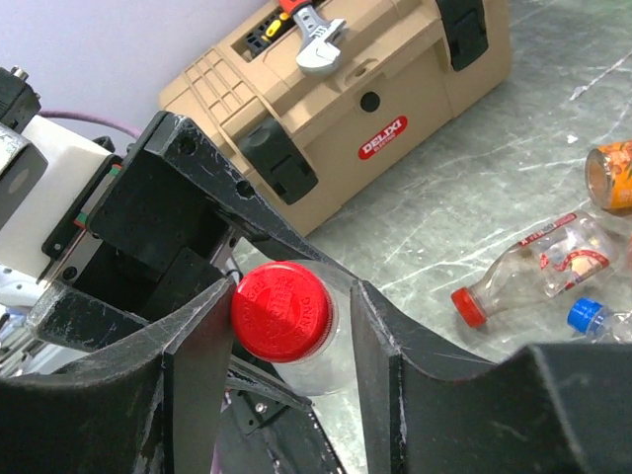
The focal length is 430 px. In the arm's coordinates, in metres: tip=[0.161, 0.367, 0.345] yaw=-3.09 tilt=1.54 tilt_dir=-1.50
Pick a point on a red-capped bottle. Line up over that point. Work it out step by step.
Red-capped bottle: at (289, 310)
Where the gripper would land: (294, 288)
Offset right in the image ≈ 0.005 m
Offset up in the image ≈ -0.015 m
Image right, in the arm's axes = (cos(yaw), sin(yaw)) = (cos(-3.09), sin(-3.09)) = (-0.999, -0.052)
Image up, in the arm's axes = (-sin(yaw), cos(yaw)) = (0.052, -0.999)
Move = offset right × image right + offset up × image up = 0.005 × (-0.999, -0.052) + (-0.015) × (0.052, -0.999) = (-0.006, 0.015) m
Target = tip + move = (0.161, 0.367) + (-0.006, 0.015) = (0.155, 0.382) m
Distance to move = √((-0.006)² + 0.015²) = 0.016 m
Lined up before the move (within 0.02 m)? 0.016 < 0.02, so yes
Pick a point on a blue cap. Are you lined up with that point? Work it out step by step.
Blue cap: at (587, 308)
Where the gripper would land: (294, 288)
Offset right in the image ≈ 0.121 m
Offset up in the image ≈ 0.102 m (measured parallel to the ground, though from here the point appears below the landing spot)
Image right, in the arm's axes = (cos(yaw), sin(yaw)) = (cos(-3.09), sin(-3.09)) = (-0.999, -0.052)
Image up, in the arm's axes = (-sin(yaw), cos(yaw)) = (0.052, -0.999)
Move = offset right × image right + offset up × image up = 0.121 × (-0.999, -0.052) + 0.102 × (0.052, -0.999) = (-0.116, -0.108) m
Target = tip + move = (0.161, 0.367) + (-0.116, -0.108) = (0.045, 0.259) m
Distance to move = √((-0.116)² + (-0.108)²) = 0.158 m
Lined up (within 0.02 m)? 0.158 ≥ 0.02, so no
